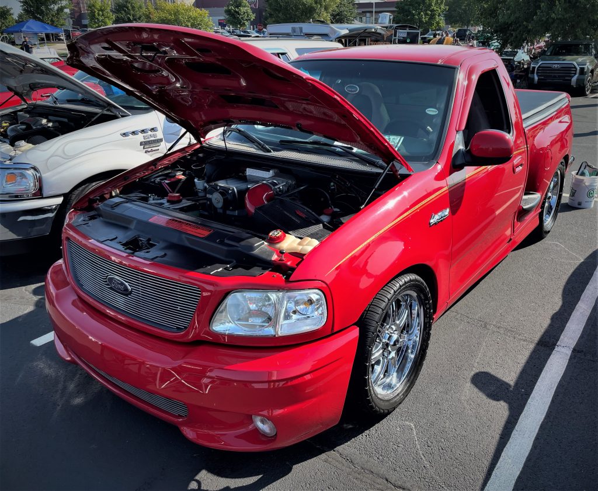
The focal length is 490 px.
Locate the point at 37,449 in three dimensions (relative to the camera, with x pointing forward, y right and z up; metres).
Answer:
(2.59, -1.37, -1.06)

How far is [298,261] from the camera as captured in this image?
2223mm

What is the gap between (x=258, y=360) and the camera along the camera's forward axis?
2068mm

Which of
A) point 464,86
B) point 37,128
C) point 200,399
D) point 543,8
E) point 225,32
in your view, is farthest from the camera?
point 225,32

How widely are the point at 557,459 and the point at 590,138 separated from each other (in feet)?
31.8

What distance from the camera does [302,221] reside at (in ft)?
8.76

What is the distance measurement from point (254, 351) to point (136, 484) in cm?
93

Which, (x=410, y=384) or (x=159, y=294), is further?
(x=410, y=384)

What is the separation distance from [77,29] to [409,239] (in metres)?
56.5

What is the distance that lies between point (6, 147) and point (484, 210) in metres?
4.10

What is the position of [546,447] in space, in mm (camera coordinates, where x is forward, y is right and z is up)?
(2553, 1280, -1042)

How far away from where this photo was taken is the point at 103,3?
47219 millimetres

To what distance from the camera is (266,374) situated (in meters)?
2.02

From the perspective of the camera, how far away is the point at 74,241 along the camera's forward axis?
2715 mm

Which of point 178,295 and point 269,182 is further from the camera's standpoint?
point 269,182

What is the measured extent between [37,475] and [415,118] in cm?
291

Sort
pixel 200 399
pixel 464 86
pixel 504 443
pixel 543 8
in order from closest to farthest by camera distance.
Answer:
pixel 200 399 → pixel 504 443 → pixel 464 86 → pixel 543 8

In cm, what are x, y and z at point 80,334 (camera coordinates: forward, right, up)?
(244, -108, -44)

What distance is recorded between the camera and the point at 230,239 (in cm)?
240

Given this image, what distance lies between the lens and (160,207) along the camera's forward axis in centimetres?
288

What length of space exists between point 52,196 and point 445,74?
339cm

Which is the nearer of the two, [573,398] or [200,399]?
[200,399]

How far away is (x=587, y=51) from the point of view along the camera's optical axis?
17.6 metres
